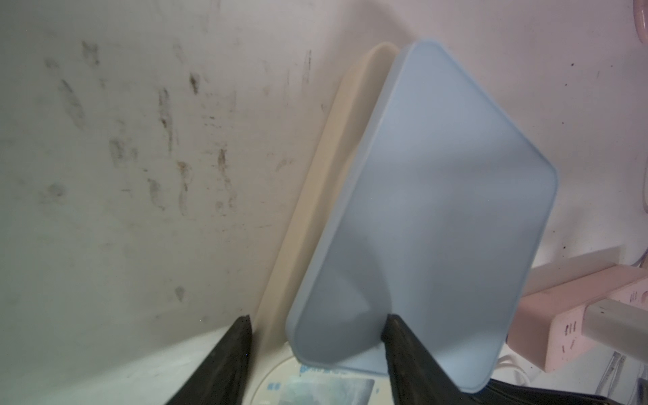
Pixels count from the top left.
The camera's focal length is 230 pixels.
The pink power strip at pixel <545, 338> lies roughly 7.3 inches from the fingertips.
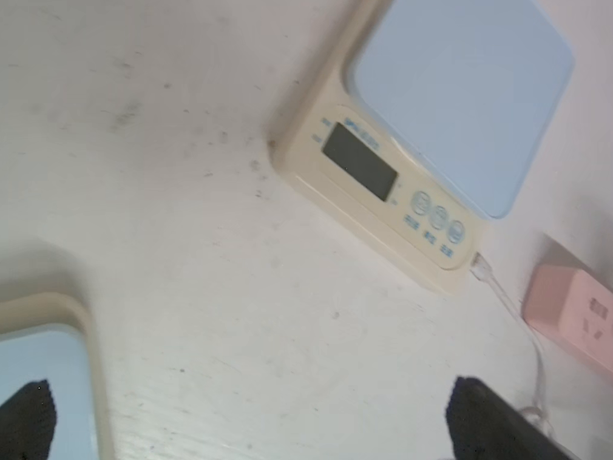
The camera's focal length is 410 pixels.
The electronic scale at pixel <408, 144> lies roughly 6.3 inches from the fingertips.
